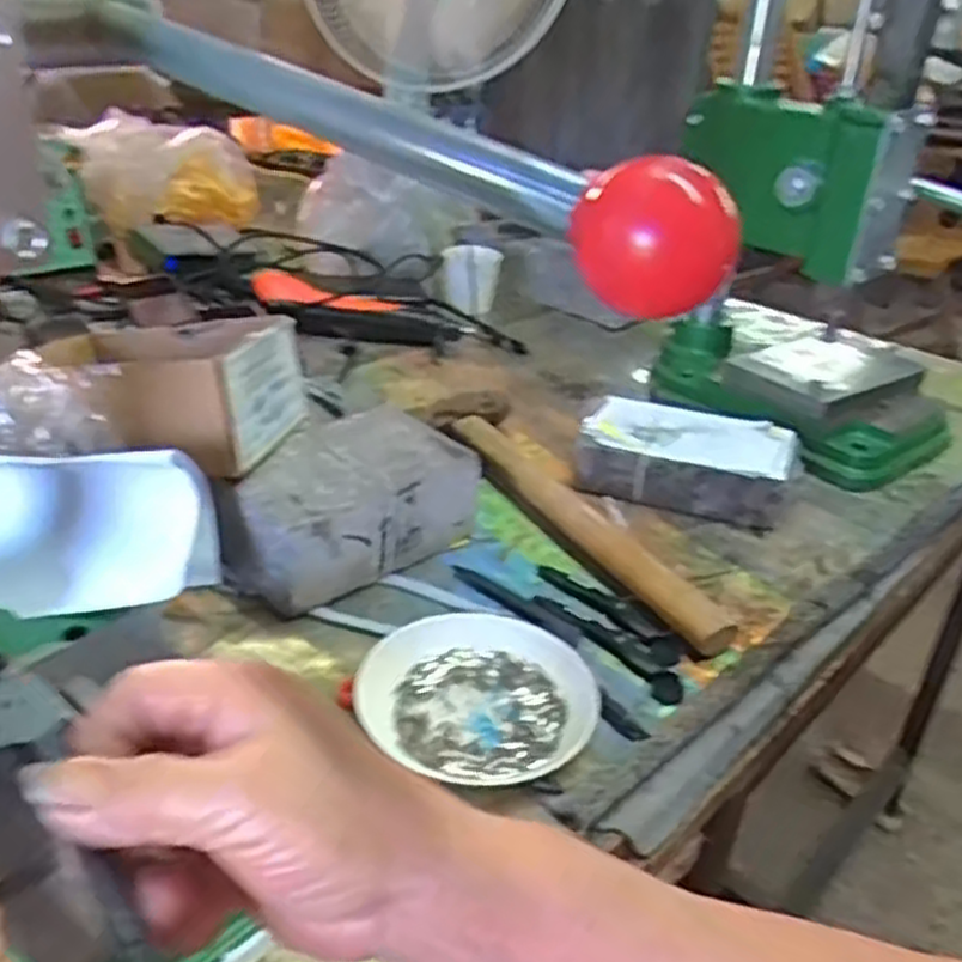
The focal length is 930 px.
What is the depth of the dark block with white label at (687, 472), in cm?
70.4
